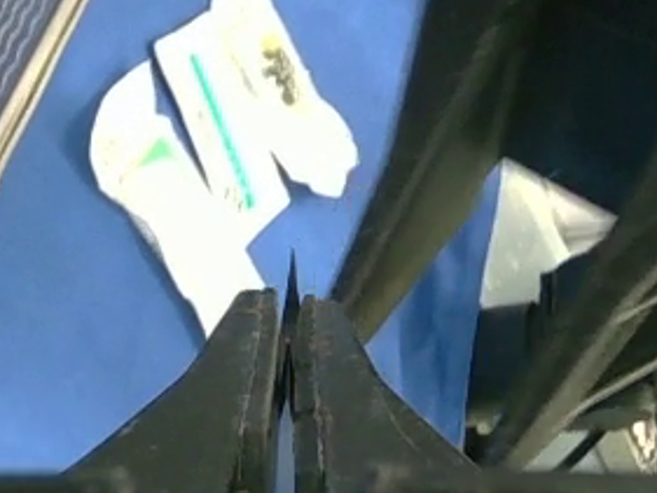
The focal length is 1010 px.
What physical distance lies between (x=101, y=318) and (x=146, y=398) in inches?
1.37

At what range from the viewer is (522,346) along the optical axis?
1.822 ft

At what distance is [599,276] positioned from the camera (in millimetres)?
178

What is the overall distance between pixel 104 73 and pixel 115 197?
1.88 inches

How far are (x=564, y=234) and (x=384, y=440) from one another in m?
0.792

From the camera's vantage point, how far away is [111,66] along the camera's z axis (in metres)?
0.365

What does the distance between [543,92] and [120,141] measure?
18.8cm

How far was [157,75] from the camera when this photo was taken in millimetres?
393

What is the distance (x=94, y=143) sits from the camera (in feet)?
1.120

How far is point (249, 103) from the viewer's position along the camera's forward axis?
44.2 centimetres

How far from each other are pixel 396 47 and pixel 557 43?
428mm

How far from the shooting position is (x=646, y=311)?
20.8 cm

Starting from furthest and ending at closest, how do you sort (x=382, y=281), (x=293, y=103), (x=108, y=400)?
(x=293, y=103) → (x=108, y=400) → (x=382, y=281)

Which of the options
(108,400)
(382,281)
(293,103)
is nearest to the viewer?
(382,281)

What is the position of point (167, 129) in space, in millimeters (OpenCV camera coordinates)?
(-62, -45, 385)

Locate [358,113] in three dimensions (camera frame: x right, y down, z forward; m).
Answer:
(0.016, -0.074, 0.554)

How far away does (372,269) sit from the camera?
189 millimetres

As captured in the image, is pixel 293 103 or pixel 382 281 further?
pixel 293 103

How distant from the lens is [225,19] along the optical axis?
0.433 meters

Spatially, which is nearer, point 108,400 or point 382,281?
point 382,281

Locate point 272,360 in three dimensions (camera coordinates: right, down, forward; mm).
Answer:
(-6, 13, 115)

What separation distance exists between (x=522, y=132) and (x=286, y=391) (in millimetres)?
127
